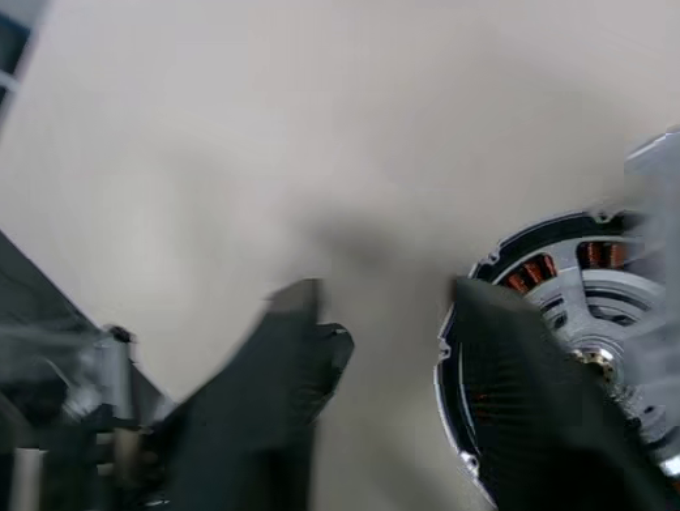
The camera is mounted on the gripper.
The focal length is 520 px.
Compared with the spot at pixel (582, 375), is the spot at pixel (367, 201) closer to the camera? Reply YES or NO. NO
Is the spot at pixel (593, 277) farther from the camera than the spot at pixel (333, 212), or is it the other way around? the spot at pixel (333, 212)
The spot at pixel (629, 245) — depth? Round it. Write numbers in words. thirteen centimetres
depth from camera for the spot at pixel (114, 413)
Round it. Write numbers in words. fourteen centimetres
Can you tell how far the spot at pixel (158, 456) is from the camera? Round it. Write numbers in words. fifteen centimetres
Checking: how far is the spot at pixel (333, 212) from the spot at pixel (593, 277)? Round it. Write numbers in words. thirteen centimetres
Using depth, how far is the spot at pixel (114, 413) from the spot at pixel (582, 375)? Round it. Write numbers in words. twelve centimetres
